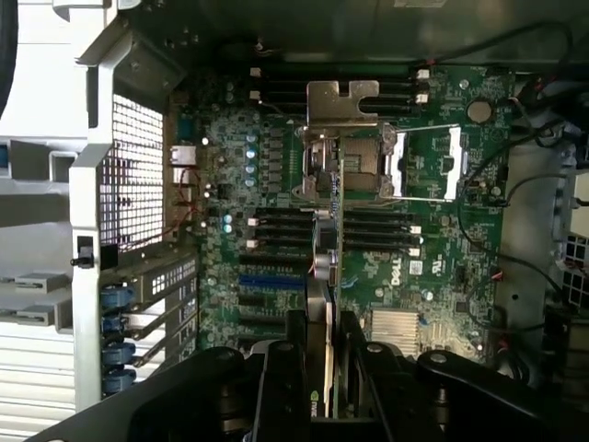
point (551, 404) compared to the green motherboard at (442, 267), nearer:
Point (551, 404).
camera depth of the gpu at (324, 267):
6.1 inches.
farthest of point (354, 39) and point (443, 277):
Point (443, 277).
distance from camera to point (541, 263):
13.3 inches.
